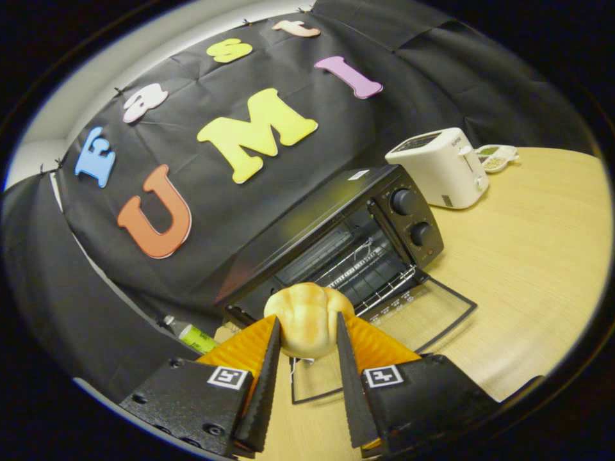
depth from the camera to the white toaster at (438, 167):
31.1 cm.
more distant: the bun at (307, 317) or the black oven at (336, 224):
The black oven.
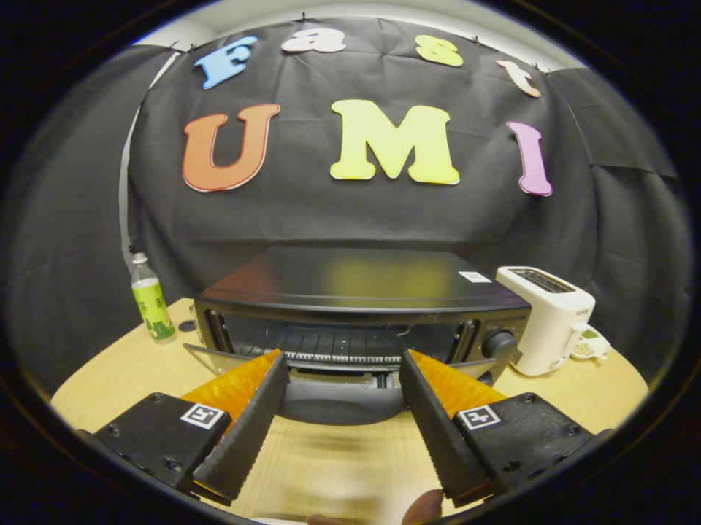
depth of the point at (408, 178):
55.3 cm.
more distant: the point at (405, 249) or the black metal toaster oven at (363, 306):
The point at (405, 249).
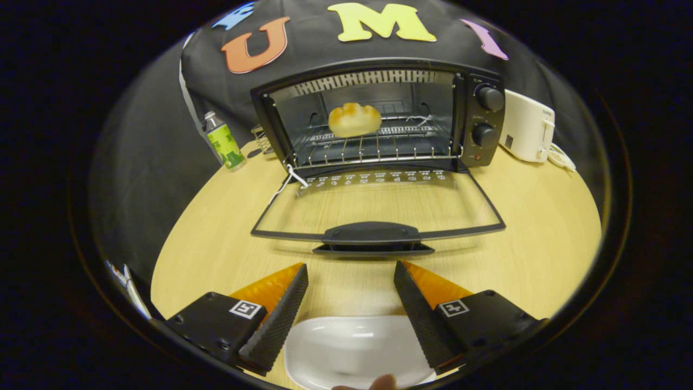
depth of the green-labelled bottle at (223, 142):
32.9 cm.
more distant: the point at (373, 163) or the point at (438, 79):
The point at (373, 163).
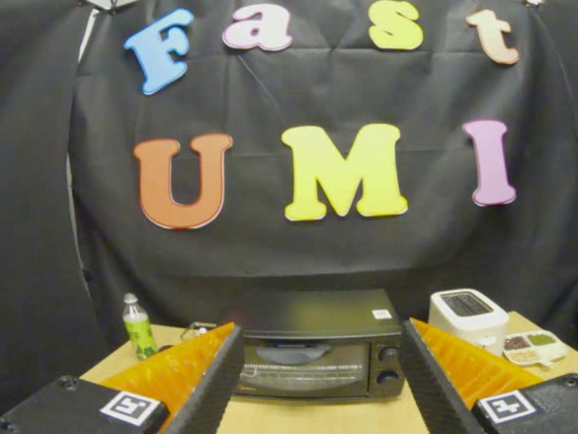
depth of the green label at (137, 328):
61.7 cm.
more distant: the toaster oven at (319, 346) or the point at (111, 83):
The point at (111, 83).
